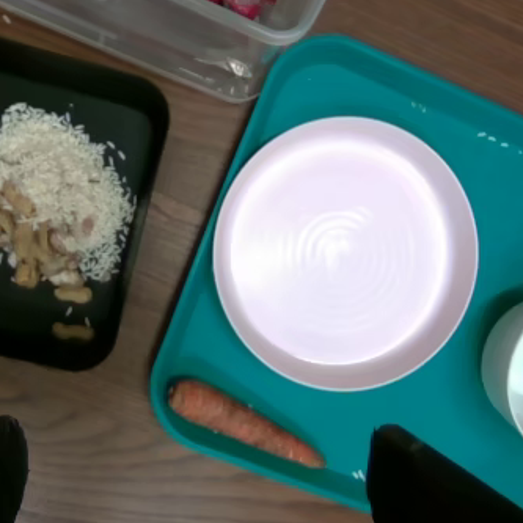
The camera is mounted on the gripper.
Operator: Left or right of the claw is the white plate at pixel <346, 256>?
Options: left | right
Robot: right
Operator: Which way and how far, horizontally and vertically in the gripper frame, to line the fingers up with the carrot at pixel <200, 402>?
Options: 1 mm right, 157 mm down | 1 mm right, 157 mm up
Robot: 1 mm right, 157 mm down
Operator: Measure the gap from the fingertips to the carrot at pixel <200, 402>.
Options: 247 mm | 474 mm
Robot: 247 mm
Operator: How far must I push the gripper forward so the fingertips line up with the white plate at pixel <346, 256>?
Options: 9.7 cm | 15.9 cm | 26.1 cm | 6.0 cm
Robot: 26.1 cm
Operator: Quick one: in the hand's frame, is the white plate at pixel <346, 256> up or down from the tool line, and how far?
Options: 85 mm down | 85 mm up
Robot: 85 mm down
